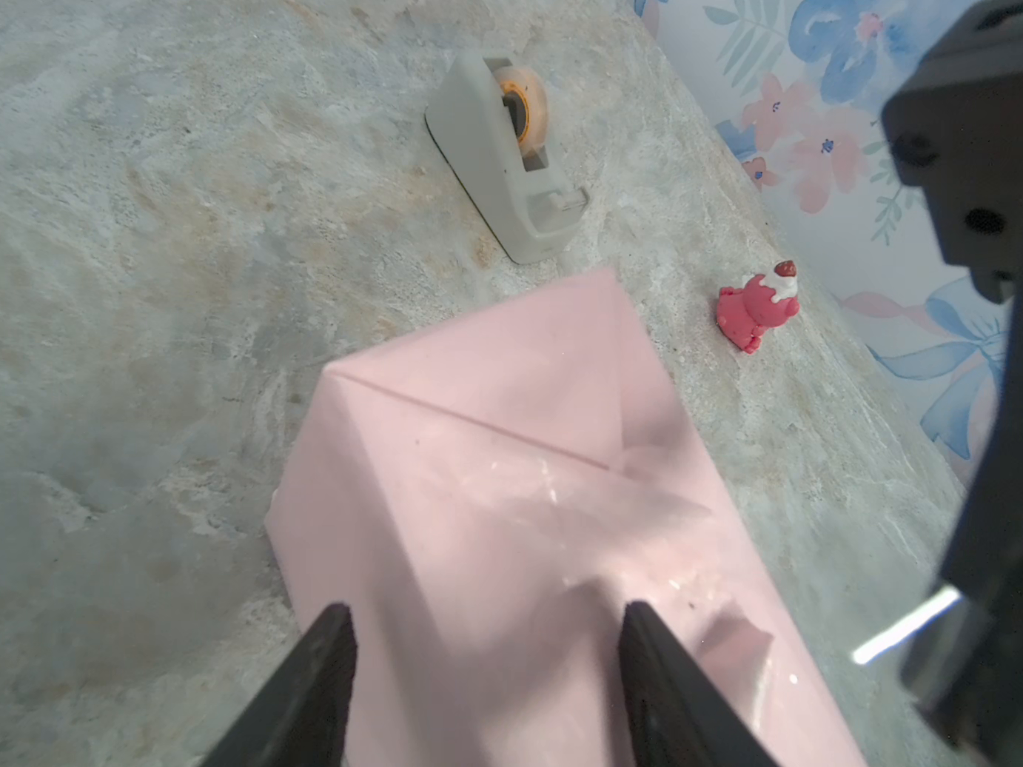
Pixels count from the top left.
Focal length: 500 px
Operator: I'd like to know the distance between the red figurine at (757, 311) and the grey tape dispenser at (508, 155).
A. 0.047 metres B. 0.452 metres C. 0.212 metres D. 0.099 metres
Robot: C
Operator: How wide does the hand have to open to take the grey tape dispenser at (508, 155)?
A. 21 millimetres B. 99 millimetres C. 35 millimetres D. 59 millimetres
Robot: D
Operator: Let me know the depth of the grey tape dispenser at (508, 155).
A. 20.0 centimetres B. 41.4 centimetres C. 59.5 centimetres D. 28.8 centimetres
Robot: D
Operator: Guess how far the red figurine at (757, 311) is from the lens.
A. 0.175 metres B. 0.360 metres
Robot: B
